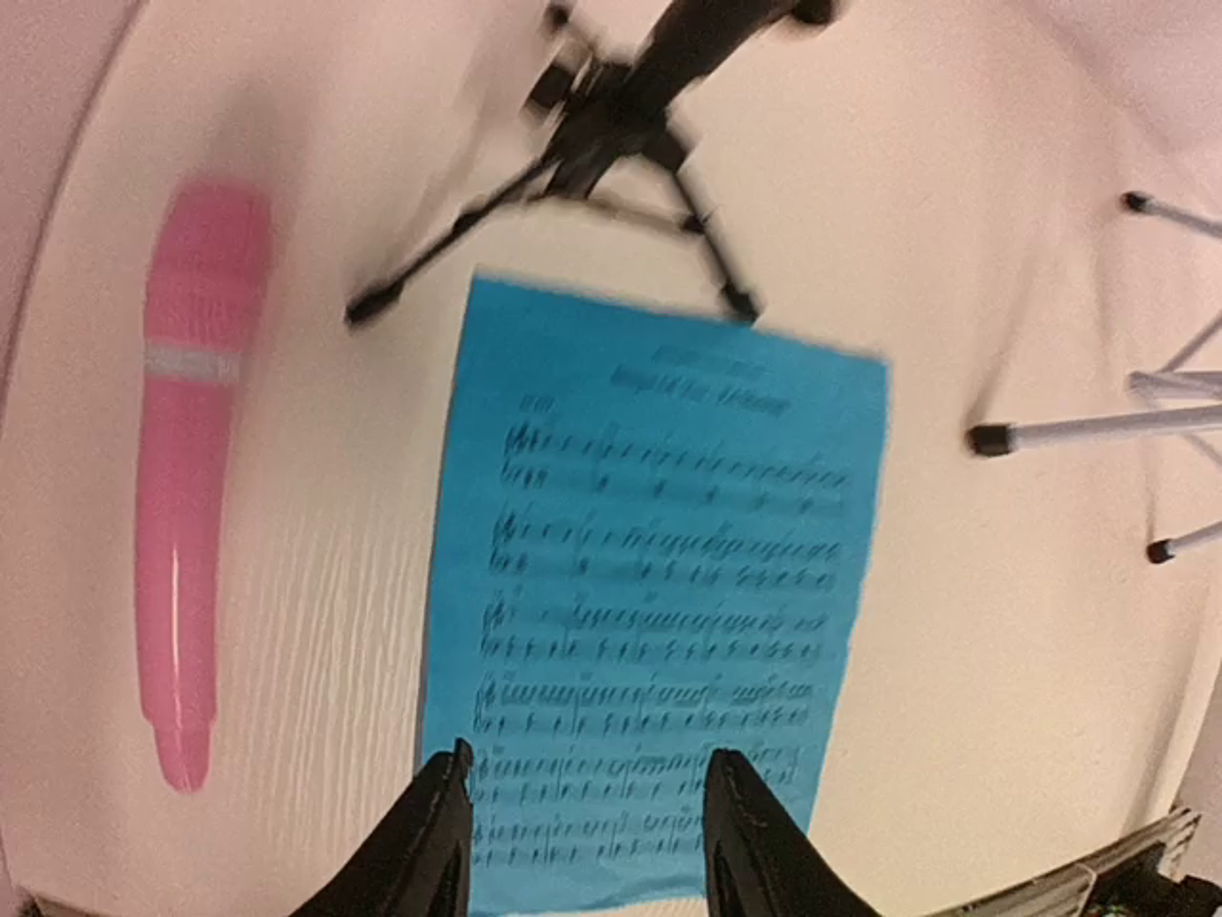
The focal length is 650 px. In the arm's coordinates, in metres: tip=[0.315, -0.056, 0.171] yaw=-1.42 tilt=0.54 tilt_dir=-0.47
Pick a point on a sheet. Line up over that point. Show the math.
Sheet: pixel (650, 593)
Spot straight below the gripper: (455, 577)
Offset right in the picture: about 0.082 m
Offset up in the picture: about -0.012 m
Picture right, in the arm's axes = (cos(yaw), sin(yaw)) = (cos(-1.42), sin(-1.42)) = (0.150, -0.989)
Picture up, in the arm's axes = (-sin(yaw), cos(yaw)) = (0.989, 0.150)
Move = offset right * picture right + offset up * picture up = 0.082 * (0.150, -0.989) + (-0.012) * (0.989, 0.150) = (0.000, -0.083) m
Goal = tip + move = (0.315, -0.056) + (0.000, -0.083) = (0.315, -0.139) m
Distance to move = sqrt(0.000^2 + (-0.083)^2) = 0.083 m
Lined up to begin with (within 0.02 m)? 0.083 >= 0.02, so no
